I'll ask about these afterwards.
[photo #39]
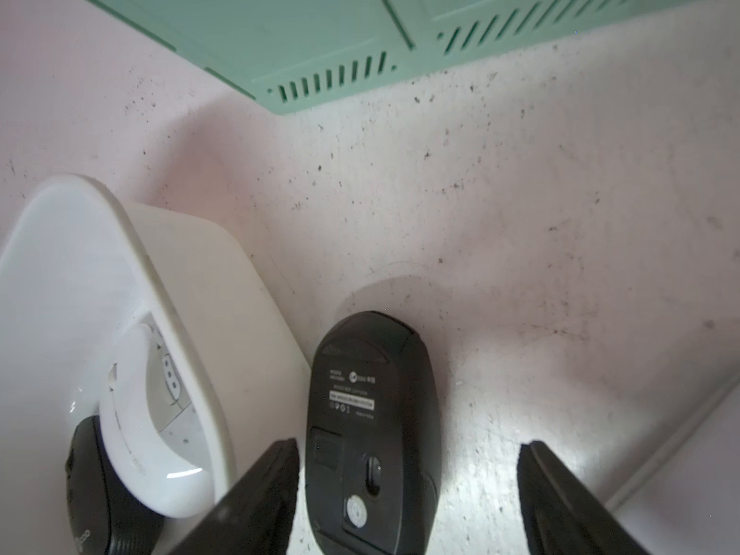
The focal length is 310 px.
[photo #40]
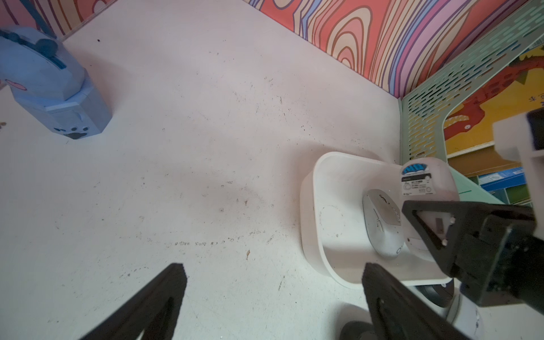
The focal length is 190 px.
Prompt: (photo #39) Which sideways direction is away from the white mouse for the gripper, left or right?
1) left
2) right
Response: 2) right

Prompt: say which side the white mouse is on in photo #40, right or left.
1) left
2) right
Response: 2) right

